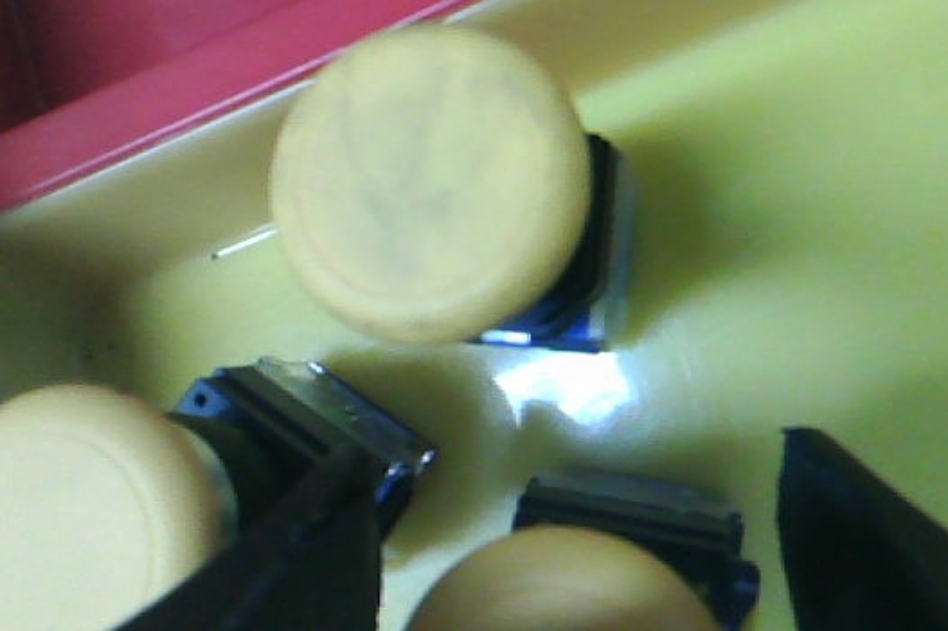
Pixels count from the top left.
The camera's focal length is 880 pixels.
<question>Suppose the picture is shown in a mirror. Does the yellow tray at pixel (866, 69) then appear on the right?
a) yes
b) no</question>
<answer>b) no</answer>
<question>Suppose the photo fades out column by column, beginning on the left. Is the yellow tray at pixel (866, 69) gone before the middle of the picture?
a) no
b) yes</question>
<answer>a) no</answer>
